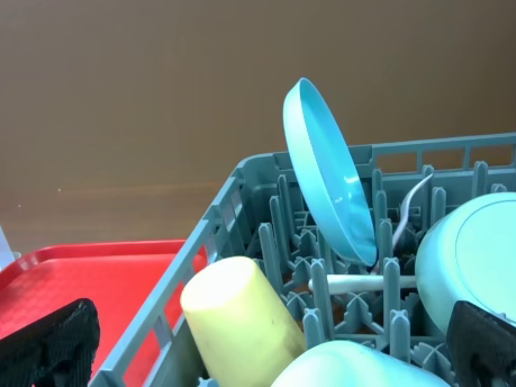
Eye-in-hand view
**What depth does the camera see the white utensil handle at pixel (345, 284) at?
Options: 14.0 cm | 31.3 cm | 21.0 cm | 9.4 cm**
31.3 cm

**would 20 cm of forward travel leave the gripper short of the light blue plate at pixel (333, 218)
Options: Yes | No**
No

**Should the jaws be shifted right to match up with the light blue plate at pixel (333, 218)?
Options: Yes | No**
Yes

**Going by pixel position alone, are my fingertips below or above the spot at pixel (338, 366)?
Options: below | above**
above

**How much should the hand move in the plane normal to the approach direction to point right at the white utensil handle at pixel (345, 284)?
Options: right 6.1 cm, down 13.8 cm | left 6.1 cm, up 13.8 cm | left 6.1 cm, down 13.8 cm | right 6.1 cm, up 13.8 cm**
right 6.1 cm, down 13.8 cm

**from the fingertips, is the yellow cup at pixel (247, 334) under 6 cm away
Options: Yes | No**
No

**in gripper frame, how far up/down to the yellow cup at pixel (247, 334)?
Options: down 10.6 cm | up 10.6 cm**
down 10.6 cm

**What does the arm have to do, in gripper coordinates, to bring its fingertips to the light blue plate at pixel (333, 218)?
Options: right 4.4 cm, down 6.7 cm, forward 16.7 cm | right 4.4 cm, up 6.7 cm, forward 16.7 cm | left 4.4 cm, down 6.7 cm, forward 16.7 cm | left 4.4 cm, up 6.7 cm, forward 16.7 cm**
right 4.4 cm, down 6.7 cm, forward 16.7 cm

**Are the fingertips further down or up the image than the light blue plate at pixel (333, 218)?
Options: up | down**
down

